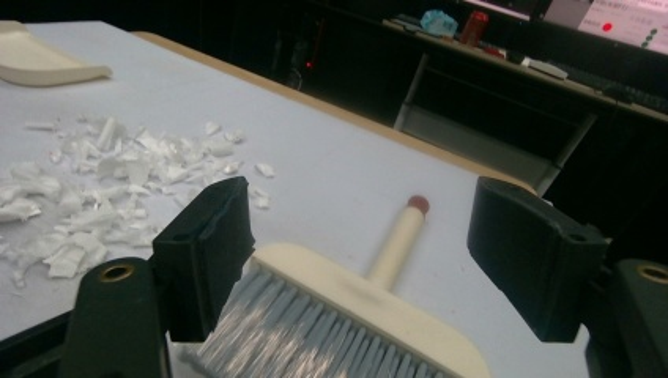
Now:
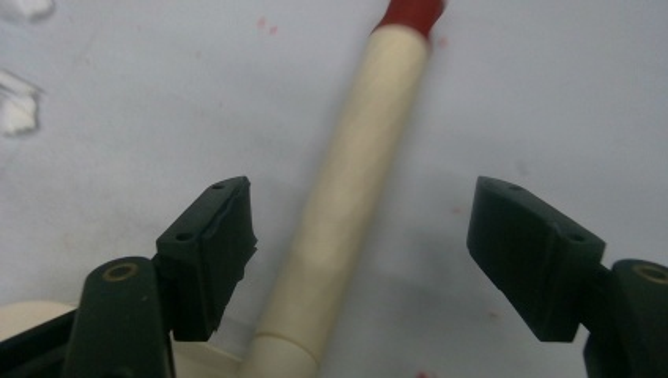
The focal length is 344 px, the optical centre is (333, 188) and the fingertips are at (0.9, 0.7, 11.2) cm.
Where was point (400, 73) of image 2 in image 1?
[413, 221]
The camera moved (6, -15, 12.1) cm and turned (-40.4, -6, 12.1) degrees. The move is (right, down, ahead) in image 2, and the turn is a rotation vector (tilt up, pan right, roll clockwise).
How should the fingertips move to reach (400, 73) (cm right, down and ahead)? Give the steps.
Same point in image 1: (413, 221)
Lens distortion: small
Corrected for the turn = (413, 221) rotated by (40.4, 6, -12.1) degrees = (453, -85)
Shift in y = -85 - 73 = -158 px
Pixels from centre = -85 - 188 = -273 px
Depth = (focal length * move down - pixels from centre * move ahead) / shift = (344 * (-15) - (-273) * 12.1) / (-158) = (-5160 - (-3303.3)) / (-158) = -1856.7 / (-158) = 11.8 cm
Right of the camera = (x - centre x) * depth / focal length = (400 - 333) * 11.8 / 344 = 2.3 cm
Down from the camera = (y - centre y) * depth / focal length = (73 - 188) * 11.8 / 344 = -3.9 cm
Offset = (right, down, depth) - fingertips = (2.3, -3.9, 11.8) - (0.9, 0.7, 11.2) = (1.4, -4.6, 0.6) cm
Is that point where the fingertips would close? no
